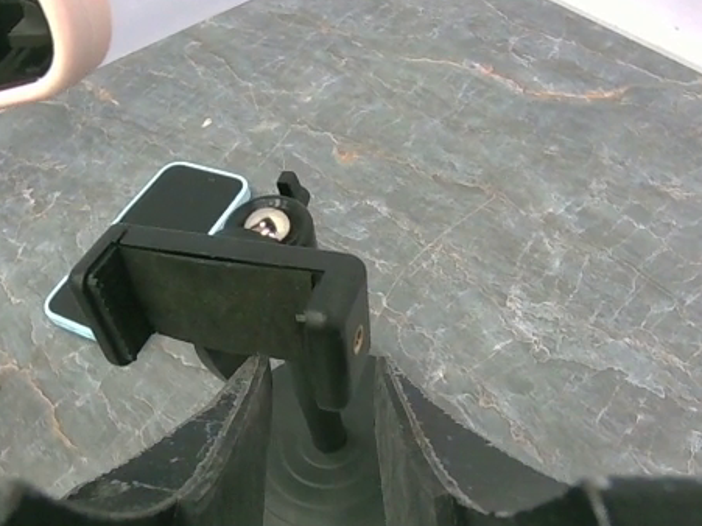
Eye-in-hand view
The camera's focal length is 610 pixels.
**How far from the camera would you say the point at column 620, row 431 is (mm)? Roughly is fine.**
~308 mm

**Is distance camera to the point at column 307, row 168 smaller than 300 mm? (yes/no)**
No

**Measure how far the point at column 221, row 518 and the point at column 307, row 168 are from each other. Give it in mm. Roughly is fine.**
~390 mm

**What is the distance between the camera and the point at column 332, row 59 (mm)? Roughly is fine.**
~541 mm

**Now find how far the point at column 164, row 280 is from the point at column 249, row 450. Give it in mm. Roughly is fine.**
~67 mm

**Is the point at column 483, row 380 farther from the camera than the point at column 164, row 280, or is it the other way around?**
The point at column 483, row 380

**Find the distance between the point at column 249, row 450 and the camera. Give it in mm. Roughly is fine.**
~104 mm

